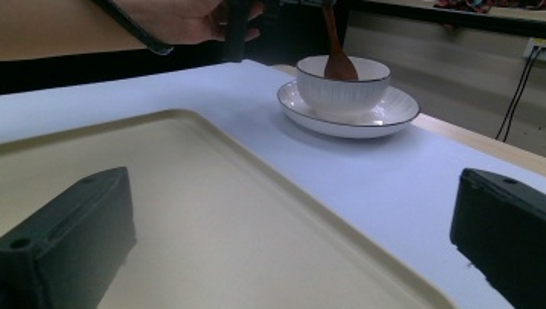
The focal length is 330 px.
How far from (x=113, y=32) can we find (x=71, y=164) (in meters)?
0.14

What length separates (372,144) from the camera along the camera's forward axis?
39.2 cm

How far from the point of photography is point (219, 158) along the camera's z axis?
34.0 centimetres

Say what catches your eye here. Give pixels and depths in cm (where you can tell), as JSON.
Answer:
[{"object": "plate", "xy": [383, 117]}, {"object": "beige tray", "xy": [184, 227], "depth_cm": 25.2}, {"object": "spoon", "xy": [335, 49]}, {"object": "bowl", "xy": [341, 84], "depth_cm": 36.4}]

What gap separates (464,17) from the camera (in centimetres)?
129.2

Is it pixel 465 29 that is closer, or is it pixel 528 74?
pixel 528 74

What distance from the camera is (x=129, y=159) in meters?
0.33

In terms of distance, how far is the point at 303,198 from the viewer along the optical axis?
281 millimetres

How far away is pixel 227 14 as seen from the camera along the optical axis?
388 mm

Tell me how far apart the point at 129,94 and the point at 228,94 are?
0.15 m

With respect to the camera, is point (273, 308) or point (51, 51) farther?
point (51, 51)

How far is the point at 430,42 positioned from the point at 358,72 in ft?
4.21

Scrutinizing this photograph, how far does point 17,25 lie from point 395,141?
39.8cm

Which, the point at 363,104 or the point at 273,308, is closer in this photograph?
the point at 273,308

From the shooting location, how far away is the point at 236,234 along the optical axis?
0.25m

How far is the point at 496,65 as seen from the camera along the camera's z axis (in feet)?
4.42

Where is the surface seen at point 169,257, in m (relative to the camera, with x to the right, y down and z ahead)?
(-0.072, 0.071, 0.226)

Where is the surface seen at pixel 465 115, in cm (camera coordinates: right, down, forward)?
(84.8, -17.1, 148.6)
